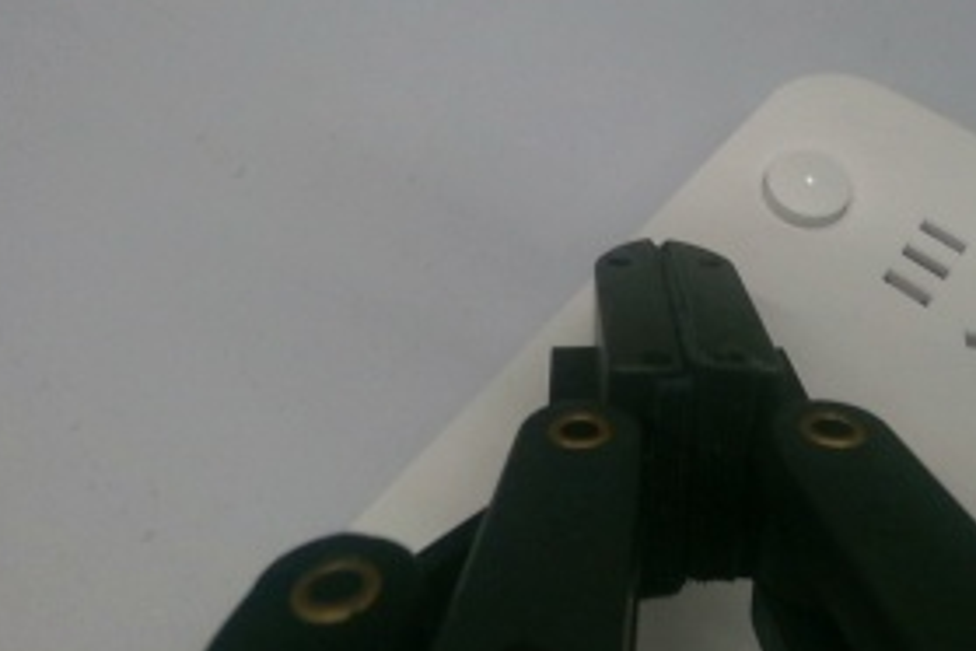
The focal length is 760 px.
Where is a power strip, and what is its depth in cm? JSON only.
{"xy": [935, 271], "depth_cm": 11.9}
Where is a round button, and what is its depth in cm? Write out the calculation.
Pixel: (806, 183)
Opposite edges: (764, 189), (848, 189)
Size in pixels = 848 - 764 = 84 px
Physical size: about 1.4 cm
Depth = focal length * physical size / size in pixels = 760 * 1.4 / 84 = 12.7 cm
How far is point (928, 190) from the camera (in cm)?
12.6
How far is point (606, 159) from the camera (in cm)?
16.5
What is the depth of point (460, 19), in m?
0.19
